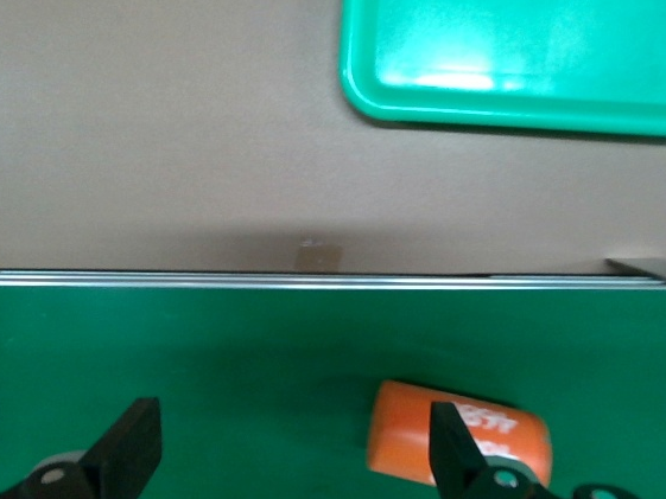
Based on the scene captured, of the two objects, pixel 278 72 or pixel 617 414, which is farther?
pixel 278 72

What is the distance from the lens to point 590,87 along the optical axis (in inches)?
11.09

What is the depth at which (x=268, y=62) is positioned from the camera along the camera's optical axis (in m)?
0.289

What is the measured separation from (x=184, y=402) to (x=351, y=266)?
133 millimetres

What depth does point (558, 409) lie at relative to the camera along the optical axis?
0.246 m

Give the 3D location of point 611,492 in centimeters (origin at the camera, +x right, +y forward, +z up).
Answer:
(5.9, 9.8, -5.2)

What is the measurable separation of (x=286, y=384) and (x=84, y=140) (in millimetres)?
210

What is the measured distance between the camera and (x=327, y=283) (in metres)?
0.243

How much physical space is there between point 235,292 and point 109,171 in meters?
0.139

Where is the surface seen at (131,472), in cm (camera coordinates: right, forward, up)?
(-5.6, 12.7, -6.2)

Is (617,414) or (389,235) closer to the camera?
(617,414)

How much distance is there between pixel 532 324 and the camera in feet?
0.783

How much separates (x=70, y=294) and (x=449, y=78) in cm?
25.5

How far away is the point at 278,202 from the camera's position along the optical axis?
0.304 metres

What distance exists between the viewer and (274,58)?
288 mm

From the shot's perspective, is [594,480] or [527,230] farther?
[527,230]

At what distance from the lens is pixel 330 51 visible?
0.286m
